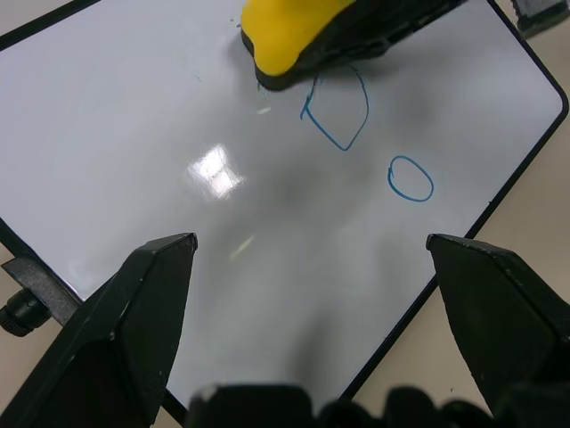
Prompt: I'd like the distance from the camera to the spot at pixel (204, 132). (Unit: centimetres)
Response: 15.2 cm

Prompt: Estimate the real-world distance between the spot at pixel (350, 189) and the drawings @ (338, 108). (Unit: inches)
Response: 1.6 in

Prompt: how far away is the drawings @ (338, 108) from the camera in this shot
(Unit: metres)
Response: 0.174 m

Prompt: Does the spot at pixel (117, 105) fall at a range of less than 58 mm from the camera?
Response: Nope

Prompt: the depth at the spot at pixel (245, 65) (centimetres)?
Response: 16.3 cm

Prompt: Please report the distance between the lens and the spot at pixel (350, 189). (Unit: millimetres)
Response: 169 mm

